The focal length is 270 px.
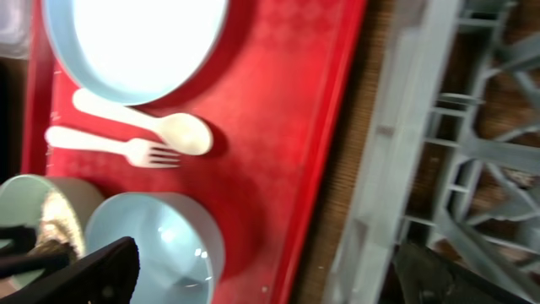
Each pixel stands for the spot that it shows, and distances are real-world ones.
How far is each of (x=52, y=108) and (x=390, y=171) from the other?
1.079ft

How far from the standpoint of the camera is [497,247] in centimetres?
16.8

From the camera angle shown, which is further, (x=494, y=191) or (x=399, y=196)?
(x=494, y=191)

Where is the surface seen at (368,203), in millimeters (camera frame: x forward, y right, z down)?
(140, 52, 27)

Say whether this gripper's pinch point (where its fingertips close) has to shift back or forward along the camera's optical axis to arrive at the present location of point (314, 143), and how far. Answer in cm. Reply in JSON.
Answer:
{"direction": "forward", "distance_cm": 10.6}

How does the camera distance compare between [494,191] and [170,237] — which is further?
[170,237]

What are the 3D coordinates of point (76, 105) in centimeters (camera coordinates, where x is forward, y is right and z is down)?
(26.5, -18.6, -4.4)

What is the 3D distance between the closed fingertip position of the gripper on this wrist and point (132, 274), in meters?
0.046

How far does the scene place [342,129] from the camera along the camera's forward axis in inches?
7.86

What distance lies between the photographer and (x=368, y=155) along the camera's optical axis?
0.153m

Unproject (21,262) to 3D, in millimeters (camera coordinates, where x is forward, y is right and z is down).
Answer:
(159, -144, 65)

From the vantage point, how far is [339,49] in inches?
7.27

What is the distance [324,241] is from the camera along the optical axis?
0.697ft

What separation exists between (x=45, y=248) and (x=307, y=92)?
284 millimetres

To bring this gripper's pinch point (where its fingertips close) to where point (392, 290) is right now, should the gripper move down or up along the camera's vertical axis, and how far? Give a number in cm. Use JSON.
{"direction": "down", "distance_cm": 6.7}

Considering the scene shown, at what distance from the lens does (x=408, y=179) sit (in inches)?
3.88

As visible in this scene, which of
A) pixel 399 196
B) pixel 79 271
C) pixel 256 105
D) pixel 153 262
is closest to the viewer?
pixel 79 271

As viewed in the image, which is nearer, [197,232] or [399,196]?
[399,196]

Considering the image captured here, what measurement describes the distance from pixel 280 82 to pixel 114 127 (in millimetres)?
168

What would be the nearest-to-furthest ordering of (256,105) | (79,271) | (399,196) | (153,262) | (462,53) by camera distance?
(79,271), (399,196), (462,53), (256,105), (153,262)

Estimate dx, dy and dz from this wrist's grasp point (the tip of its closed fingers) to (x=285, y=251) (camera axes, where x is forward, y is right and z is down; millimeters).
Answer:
(122, 15, 45)

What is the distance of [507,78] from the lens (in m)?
0.162

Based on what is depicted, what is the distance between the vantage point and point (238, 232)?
0.232 metres

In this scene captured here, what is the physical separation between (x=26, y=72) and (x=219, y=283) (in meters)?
0.303

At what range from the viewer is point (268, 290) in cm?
22.9

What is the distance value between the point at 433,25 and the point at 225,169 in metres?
0.175

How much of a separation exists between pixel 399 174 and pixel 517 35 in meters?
0.138
